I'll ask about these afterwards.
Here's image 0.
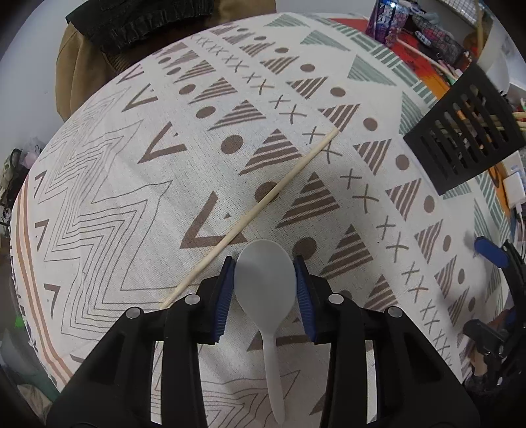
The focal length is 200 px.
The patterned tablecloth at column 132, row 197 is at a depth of 138 mm.
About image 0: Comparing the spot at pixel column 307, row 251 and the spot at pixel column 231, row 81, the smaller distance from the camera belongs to the spot at pixel column 307, row 251.
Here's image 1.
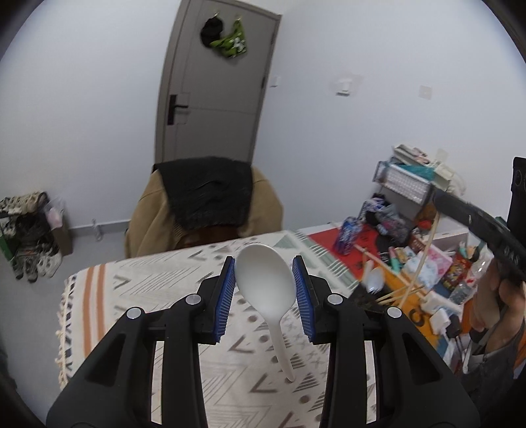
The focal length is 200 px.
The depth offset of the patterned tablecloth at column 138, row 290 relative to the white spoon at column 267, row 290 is 227 mm.
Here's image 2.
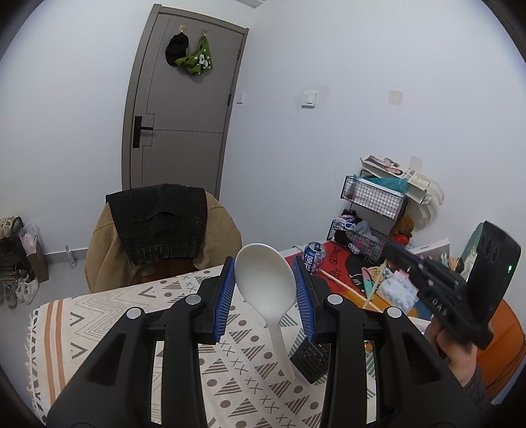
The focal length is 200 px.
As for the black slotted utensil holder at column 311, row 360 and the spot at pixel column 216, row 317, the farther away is the black slotted utensil holder at column 311, row 360.
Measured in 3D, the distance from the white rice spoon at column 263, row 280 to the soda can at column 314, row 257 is 439 mm.
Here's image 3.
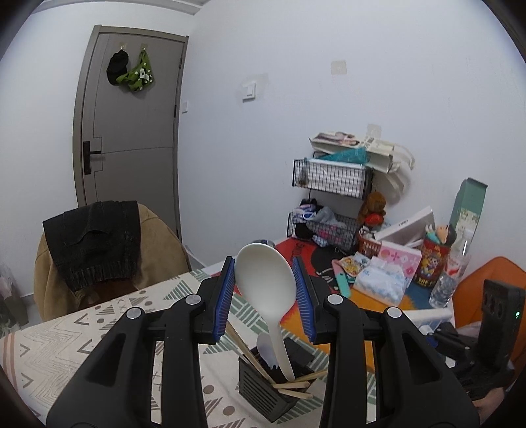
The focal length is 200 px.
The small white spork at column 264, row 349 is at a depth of 175 mm.
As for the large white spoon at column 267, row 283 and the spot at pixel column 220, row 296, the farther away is the large white spoon at column 267, row 283.
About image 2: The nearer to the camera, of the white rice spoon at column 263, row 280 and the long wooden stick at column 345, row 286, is the white rice spoon.
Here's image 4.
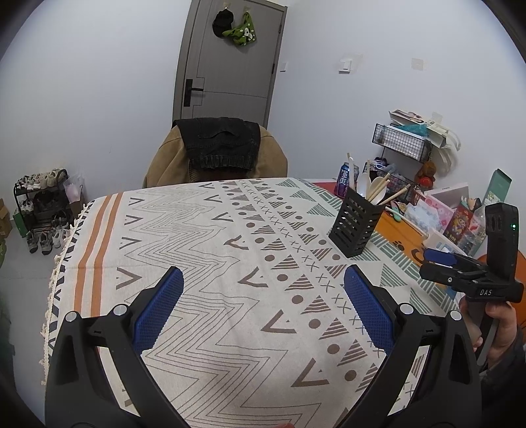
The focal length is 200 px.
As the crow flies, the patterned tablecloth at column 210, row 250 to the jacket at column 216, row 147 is 408 mm.
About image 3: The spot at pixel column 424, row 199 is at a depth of 530 mm.
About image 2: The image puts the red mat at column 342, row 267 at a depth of 667 mm.
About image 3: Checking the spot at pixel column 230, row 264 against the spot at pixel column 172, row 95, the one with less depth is the spot at pixel column 230, row 264.
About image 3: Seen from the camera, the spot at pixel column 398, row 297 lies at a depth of 368 mm.
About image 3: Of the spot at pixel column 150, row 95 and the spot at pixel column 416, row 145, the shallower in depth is the spot at pixel column 416, row 145.
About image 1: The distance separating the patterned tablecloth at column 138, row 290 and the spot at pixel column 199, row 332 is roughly 382 mm.
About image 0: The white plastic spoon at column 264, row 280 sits 122 mm from the camera.
